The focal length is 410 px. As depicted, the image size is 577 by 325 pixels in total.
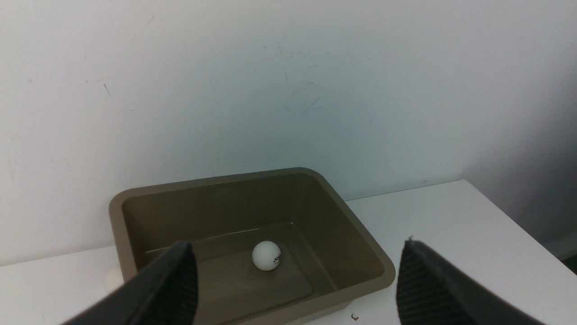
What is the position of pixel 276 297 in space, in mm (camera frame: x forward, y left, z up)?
(543, 19, -173)

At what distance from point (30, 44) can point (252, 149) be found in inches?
11.23

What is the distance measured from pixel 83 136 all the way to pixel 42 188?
0.08m

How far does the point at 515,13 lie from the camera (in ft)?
2.11

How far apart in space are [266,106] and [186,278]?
1.442 ft

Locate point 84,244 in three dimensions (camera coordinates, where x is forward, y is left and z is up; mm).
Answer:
(534, 269, -101)

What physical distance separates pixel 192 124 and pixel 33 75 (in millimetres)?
170

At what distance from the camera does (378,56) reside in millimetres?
567

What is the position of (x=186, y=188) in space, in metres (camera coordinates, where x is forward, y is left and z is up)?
(0.530, 0.135, -0.028)

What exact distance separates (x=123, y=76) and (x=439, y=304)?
1.329ft

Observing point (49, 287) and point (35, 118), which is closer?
point (35, 118)

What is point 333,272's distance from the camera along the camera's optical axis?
1.930ft

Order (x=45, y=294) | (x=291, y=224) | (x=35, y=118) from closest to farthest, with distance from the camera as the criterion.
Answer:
(x=35, y=118)
(x=45, y=294)
(x=291, y=224)

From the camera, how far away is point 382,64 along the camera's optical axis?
579 mm

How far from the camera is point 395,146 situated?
28.43 inches

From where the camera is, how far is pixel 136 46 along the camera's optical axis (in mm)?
406

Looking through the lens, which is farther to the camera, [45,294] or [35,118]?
[45,294]

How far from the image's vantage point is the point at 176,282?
9.7 centimetres

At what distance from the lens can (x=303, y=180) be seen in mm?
627

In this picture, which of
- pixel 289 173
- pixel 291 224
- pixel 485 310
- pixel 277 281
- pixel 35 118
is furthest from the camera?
pixel 291 224

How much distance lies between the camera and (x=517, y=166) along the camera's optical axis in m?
1.02

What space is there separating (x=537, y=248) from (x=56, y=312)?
2.591 feet
